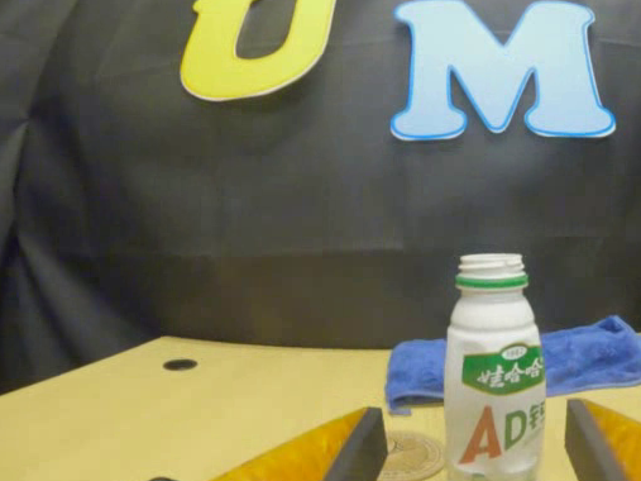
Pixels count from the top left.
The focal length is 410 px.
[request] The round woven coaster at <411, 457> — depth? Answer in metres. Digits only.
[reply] 0.312
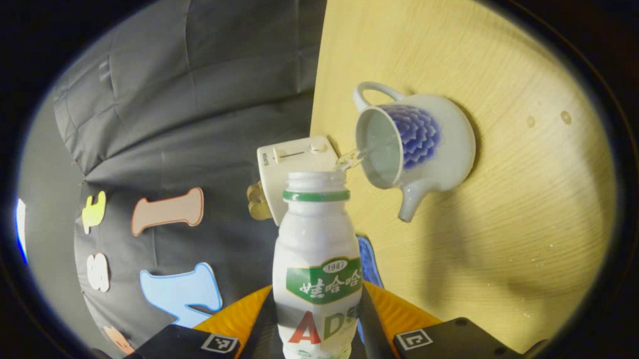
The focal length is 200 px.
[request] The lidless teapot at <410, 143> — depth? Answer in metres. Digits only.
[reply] 0.124
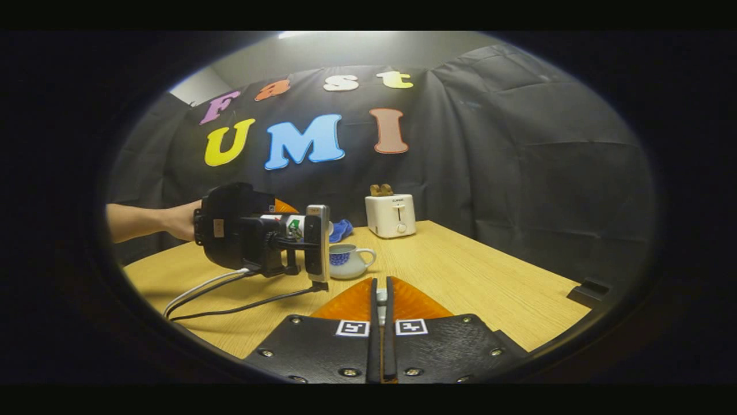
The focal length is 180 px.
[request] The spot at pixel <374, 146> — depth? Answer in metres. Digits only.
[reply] 0.712
